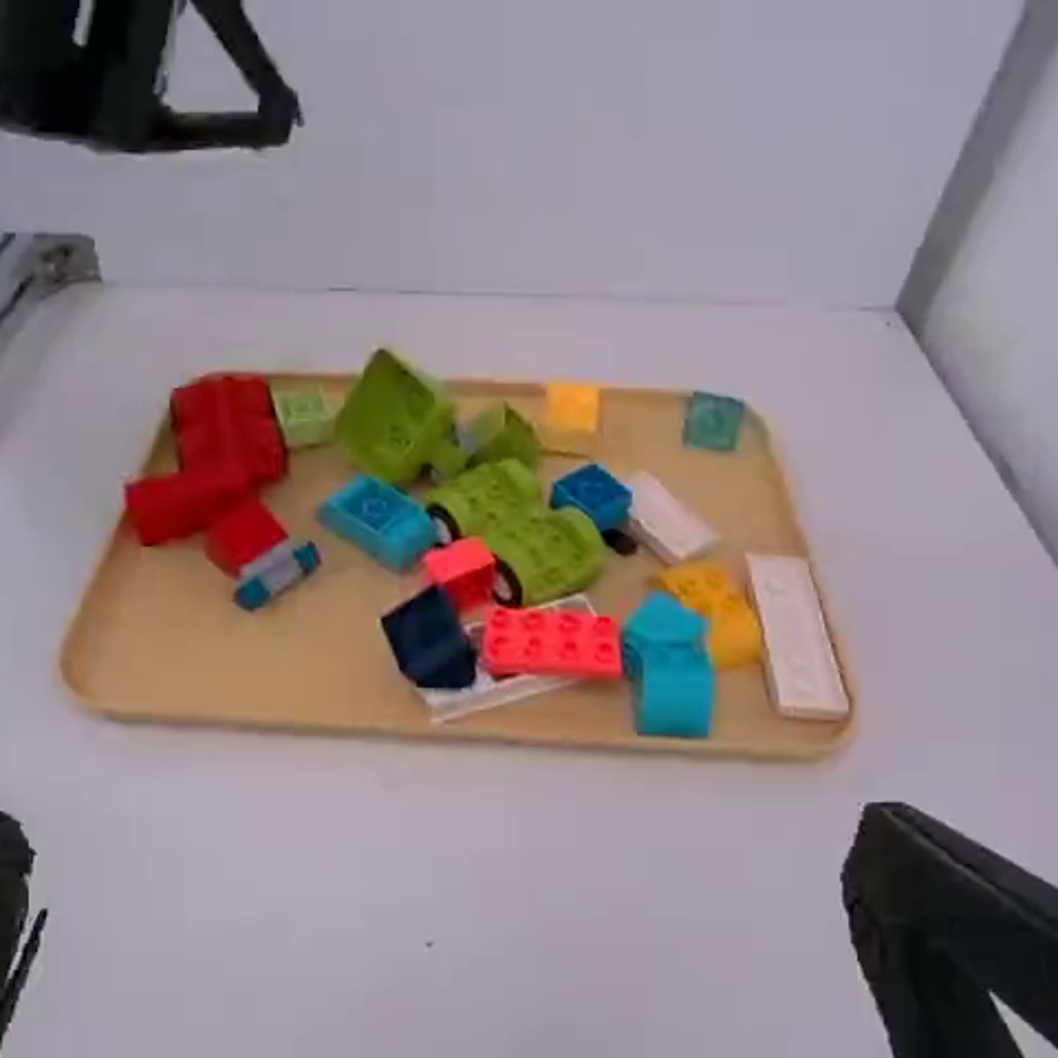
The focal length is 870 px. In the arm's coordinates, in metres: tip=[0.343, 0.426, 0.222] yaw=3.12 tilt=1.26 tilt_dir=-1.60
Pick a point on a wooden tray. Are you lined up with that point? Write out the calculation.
Wooden tray: pixel (247, 695)
Going straight down, the gripper lands: below the picture
Error right in the picture ≈ -0.084 m
Error up in the picture ≈ 0.199 m
Picture right, in the arm's axes = (cos(yaw), sin(yaw)) = (cos(3.12), sin(3.12)) = (-1.000, 0.022)
Picture up, in the arm's axes = (-sin(yaw), cos(yaw)) = (-0.022, -1.000)
Move = error right × picture right + error up × picture up = -0.084 × (-1.000, 0.022) + 0.199 × (-0.022, -1.000) = (0.080, -0.201) m
Goal = tip + move = (0.343, 0.426) + (0.080, -0.201) = (0.423, 0.225) m
Distance to move = √(0.080² + (-0.201)²) = 0.216 m
Lined up (within 0.02 m)? 0.216 ≥ 0.02, so no
